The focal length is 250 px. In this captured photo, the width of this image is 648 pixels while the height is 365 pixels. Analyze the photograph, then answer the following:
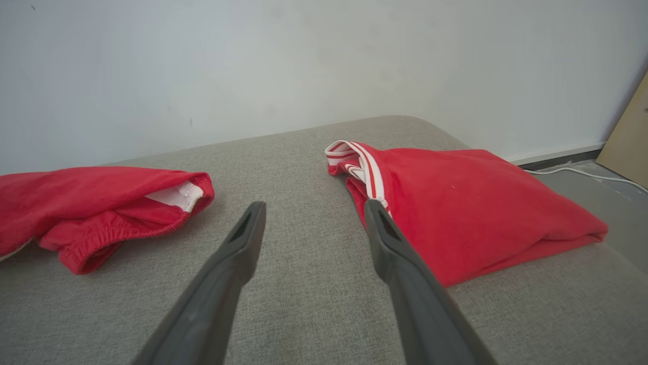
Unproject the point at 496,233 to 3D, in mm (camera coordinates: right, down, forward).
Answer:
(121, 22, 173)

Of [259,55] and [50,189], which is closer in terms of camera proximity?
[50,189]

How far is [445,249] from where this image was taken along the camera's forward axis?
163mm

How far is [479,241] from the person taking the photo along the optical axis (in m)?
0.168

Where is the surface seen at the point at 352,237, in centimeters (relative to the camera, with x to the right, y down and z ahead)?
(2.3, 2.9, 20.5)

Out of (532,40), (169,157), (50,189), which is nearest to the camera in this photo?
(50,189)

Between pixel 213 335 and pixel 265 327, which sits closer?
pixel 213 335

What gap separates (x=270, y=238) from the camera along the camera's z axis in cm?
20.8

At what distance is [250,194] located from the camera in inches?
10.05

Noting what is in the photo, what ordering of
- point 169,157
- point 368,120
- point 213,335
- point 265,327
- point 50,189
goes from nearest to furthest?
1. point 213,335
2. point 265,327
3. point 50,189
4. point 169,157
5. point 368,120

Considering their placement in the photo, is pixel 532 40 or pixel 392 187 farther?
pixel 532 40

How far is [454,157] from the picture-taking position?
0.796 feet

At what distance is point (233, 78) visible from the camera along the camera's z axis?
1.563 feet

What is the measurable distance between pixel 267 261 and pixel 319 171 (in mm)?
129

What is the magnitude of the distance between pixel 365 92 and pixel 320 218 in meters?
0.404

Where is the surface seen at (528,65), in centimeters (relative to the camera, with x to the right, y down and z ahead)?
(46.4, -31.3, 54.4)

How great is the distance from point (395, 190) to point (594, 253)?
0.534ft

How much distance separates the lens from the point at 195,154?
344 millimetres

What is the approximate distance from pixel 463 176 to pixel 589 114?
773 mm

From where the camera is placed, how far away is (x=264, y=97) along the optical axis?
50.3 cm

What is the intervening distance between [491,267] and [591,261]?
8.4 centimetres

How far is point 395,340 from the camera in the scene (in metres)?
0.149

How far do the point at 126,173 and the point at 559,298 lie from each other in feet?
1.154
